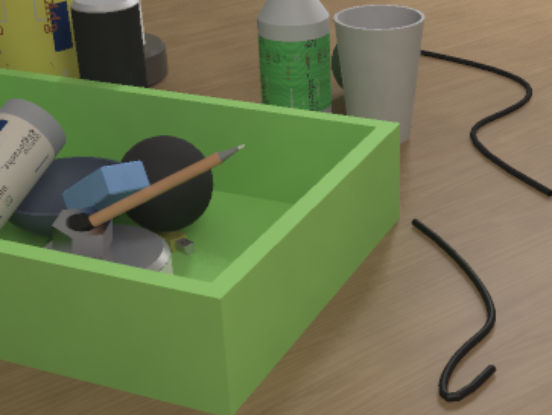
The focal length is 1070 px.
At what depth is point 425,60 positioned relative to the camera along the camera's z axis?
1113mm

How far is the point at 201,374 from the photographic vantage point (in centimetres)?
57.4

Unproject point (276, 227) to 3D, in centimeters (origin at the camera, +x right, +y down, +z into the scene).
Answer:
(0.0, 1.1, 61.5)

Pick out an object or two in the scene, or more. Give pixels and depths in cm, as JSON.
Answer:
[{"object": "block", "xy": [107, 186], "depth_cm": 66.8}, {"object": "cup", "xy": [380, 61], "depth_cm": 86.6}]

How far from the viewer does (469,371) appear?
0.604 meters

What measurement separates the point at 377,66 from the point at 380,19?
0.232 feet

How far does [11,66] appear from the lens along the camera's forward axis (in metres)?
0.917

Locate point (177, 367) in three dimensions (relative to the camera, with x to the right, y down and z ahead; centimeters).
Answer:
(-5.3, 8.6, 58.0)

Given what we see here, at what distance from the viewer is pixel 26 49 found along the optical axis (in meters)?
0.908

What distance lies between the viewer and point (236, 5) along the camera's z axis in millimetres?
1332

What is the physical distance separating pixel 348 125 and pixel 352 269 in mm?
110

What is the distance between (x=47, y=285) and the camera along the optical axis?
1.961 feet

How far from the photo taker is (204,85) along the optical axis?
1067mm

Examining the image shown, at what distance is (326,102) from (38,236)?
0.974 feet
